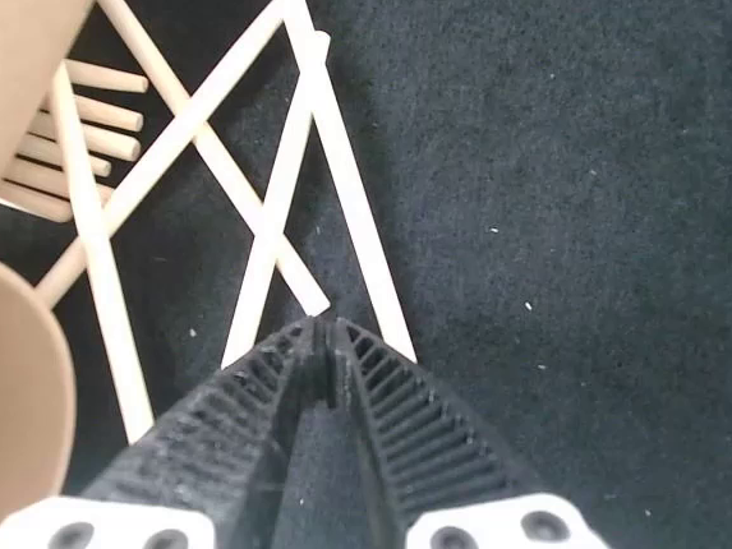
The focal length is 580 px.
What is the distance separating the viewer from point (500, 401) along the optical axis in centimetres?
13.4

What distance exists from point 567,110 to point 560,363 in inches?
2.29

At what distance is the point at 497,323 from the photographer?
0.440 ft

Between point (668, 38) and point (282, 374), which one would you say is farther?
point (668, 38)

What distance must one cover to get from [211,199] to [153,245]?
0.69 inches

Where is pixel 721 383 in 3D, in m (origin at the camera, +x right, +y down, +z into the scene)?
(0.079, 0.024, 0.132)

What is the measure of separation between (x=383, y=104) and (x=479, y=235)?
0.125 feet

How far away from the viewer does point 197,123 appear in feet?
0.448

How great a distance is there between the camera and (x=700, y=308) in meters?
0.132

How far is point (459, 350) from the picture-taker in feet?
0.441

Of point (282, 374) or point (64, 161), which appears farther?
point (64, 161)

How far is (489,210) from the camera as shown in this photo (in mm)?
135

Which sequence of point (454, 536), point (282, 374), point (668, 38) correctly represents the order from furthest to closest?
point (668, 38)
point (282, 374)
point (454, 536)

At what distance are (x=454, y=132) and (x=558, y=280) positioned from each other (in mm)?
42

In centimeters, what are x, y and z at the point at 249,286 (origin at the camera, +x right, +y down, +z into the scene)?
(-2.7, 0.3, 13.6)

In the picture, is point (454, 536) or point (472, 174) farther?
point (472, 174)

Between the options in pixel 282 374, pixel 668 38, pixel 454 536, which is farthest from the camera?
pixel 668 38

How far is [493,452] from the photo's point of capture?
0.300 ft

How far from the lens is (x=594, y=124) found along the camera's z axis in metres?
0.134

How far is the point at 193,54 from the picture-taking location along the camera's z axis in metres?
0.138

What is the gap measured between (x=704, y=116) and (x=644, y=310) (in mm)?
47

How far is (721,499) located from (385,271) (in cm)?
9.1

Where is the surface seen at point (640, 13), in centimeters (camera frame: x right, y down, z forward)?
(6.4, -6.1, 13.4)
